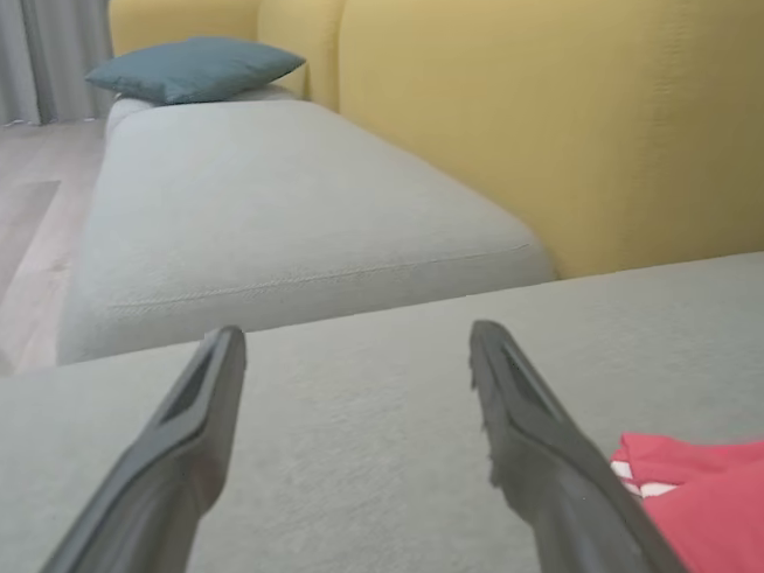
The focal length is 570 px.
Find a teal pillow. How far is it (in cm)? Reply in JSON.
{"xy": [200, 70], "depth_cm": 157.1}
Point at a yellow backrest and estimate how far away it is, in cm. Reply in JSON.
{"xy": [611, 67], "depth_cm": 61.8}
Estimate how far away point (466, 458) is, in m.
0.285
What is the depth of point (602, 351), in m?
0.372
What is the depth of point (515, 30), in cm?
77.7
